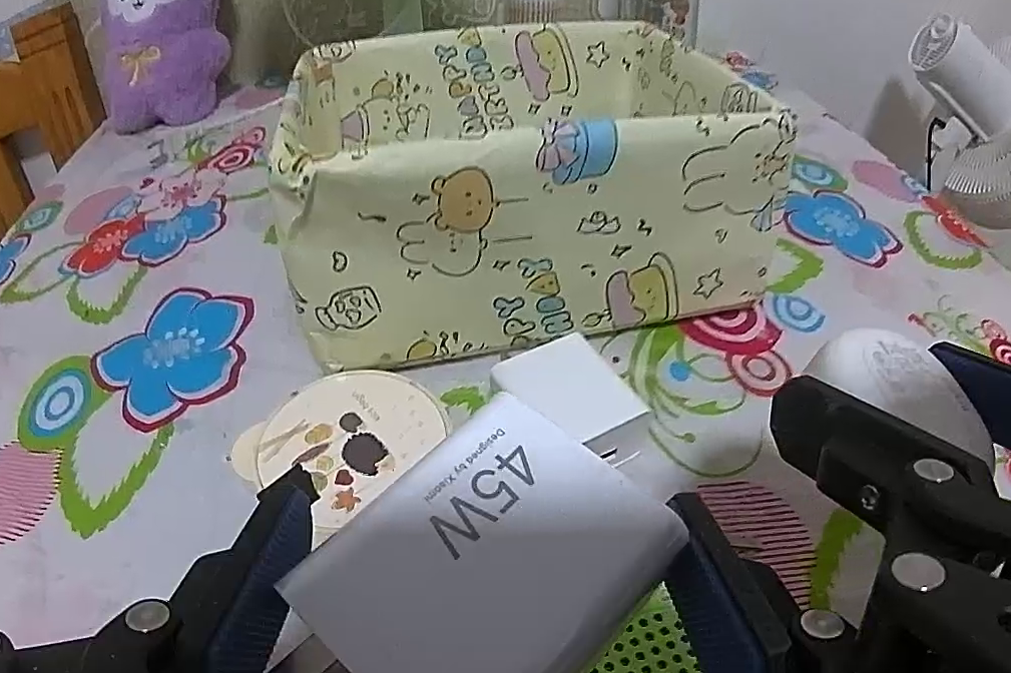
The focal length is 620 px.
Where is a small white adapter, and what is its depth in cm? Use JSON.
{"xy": [570, 391], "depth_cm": 20.7}
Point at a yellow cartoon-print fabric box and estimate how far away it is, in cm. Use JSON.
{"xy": [535, 195], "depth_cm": 20.0}
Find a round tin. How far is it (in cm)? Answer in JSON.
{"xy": [345, 436], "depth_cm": 21.7}
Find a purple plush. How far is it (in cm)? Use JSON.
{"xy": [164, 15], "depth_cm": 45.2}
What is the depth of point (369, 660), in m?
0.08
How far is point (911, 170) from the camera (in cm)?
79.3
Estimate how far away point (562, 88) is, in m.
0.33
